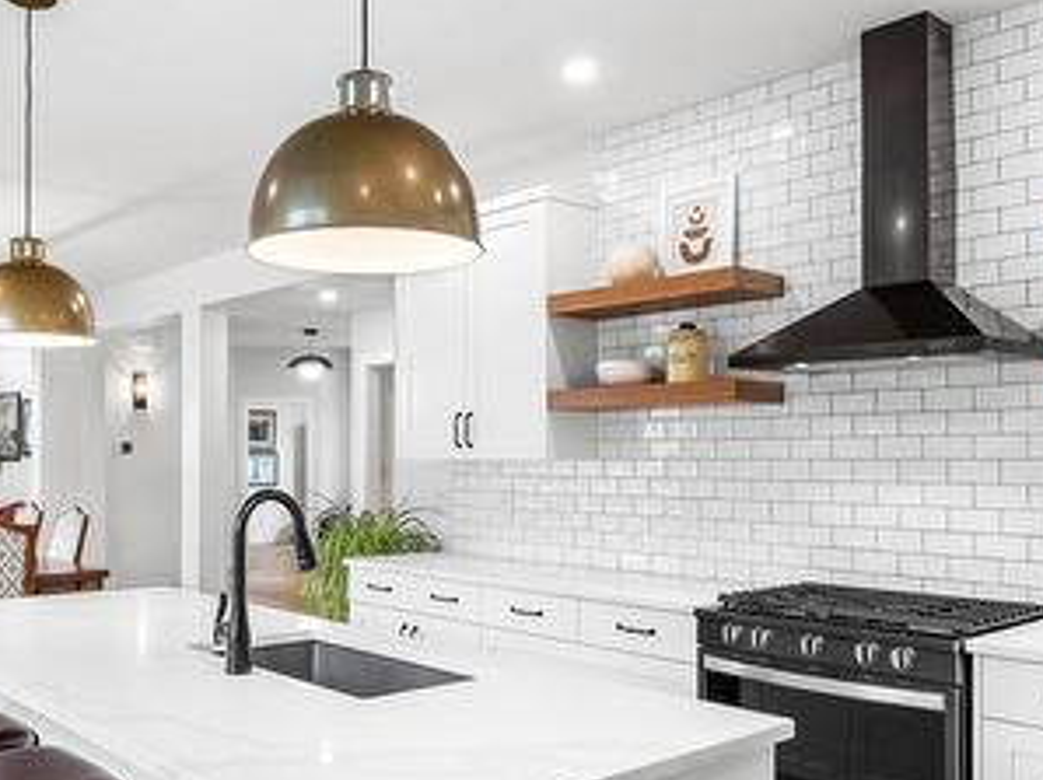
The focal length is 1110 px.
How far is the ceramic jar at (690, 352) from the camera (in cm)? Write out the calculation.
Endpoints: (687, 320), (687, 384)
Actual size ≈ 22.2 cm
Size in the image = 384 − 320 = 64 px
Distance = focal length × actual size / size in the image = 1110 × 22.2 / 64 = 385.0 cm
